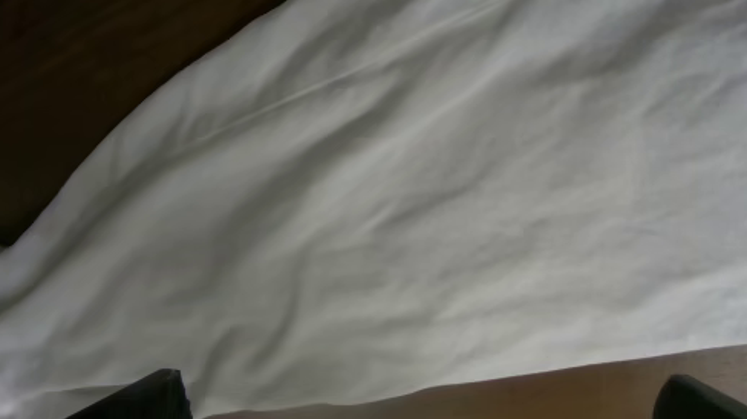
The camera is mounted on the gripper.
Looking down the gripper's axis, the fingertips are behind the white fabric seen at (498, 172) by 11.3cm.
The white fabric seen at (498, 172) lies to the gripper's right.
